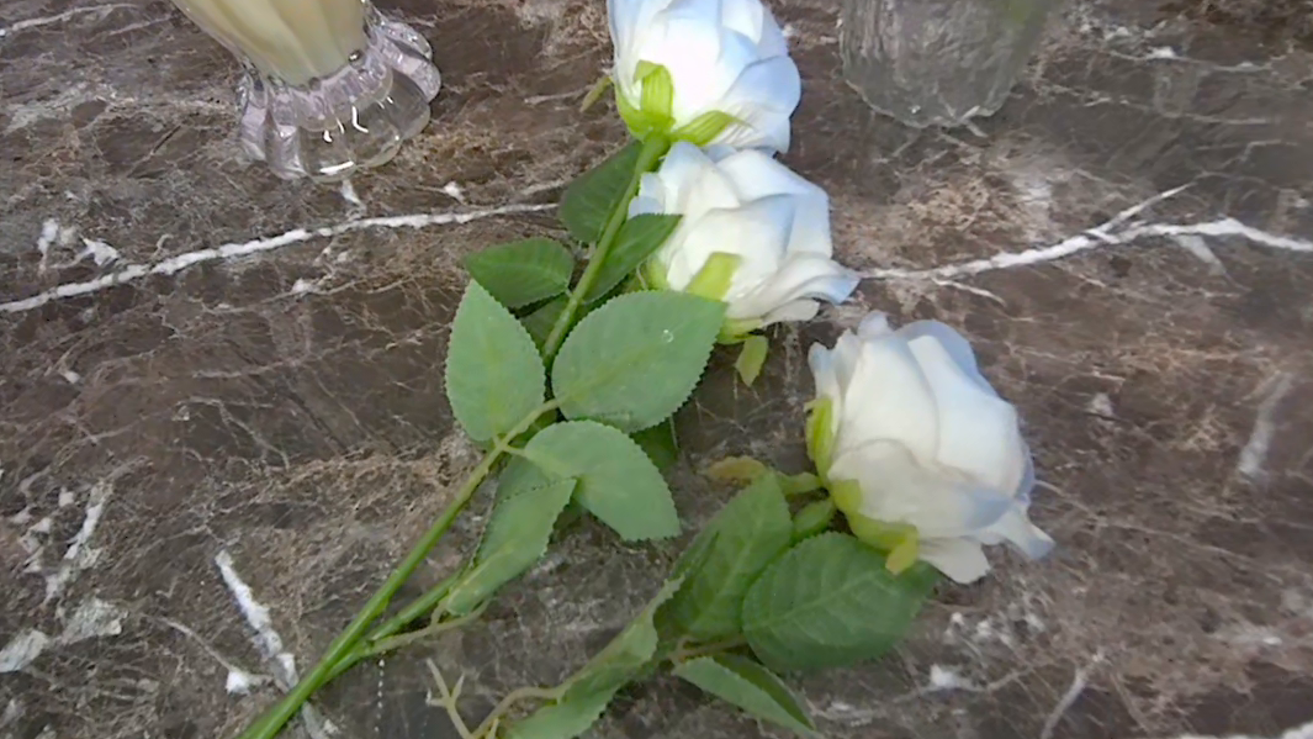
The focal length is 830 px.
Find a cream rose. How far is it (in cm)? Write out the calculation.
Position in the image: (924, 463)
Endpoints: (825, 483), (1014, 414)
Apparent span = √((1014 − 825)² + (483 − 414)²) = 201 px
Real span ≈ 5.5 cm
Distance from the camera = focal length × real span ÷ apparent span = 830 × 5.5 ÷ 201 = 22.7 cm
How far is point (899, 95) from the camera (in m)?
0.342
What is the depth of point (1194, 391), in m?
0.286
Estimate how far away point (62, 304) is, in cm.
34.4
